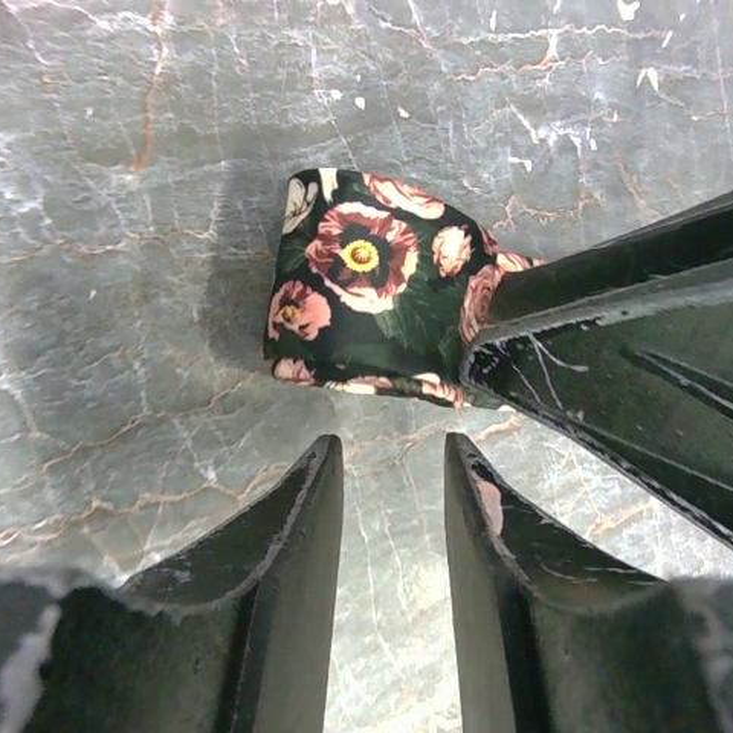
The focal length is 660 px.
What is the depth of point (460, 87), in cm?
19.3
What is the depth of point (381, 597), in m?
0.188
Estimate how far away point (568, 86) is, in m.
0.216
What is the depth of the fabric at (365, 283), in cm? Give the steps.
Physical span ≈ 4.8 cm
Opposite edges: (277, 269), (490, 303)
Span in the image = √((490 - 277)² + (303 - 269)²) = 216 px
Distance from the camera = focal length × physical span / span in the image = 660 × 4.8 / 216 = 14.7 cm
